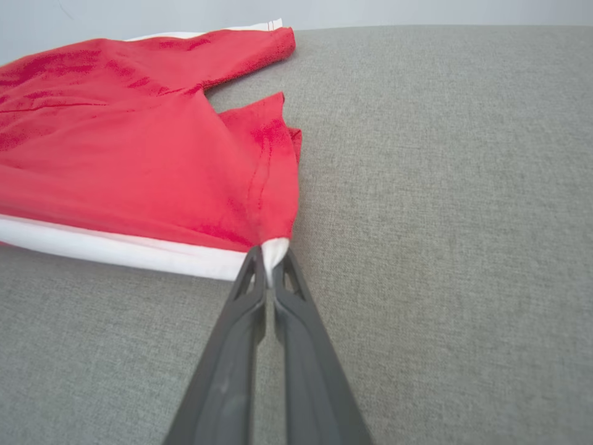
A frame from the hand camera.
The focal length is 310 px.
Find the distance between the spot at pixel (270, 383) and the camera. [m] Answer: around 0.120 m
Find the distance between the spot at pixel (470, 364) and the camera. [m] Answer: around 0.117 m
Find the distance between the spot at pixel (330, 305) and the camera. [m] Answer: around 0.134 m
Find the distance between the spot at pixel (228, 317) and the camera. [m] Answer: around 0.071 m
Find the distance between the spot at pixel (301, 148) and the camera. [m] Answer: around 0.183 m
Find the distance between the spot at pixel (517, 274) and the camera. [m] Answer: around 0.132 m
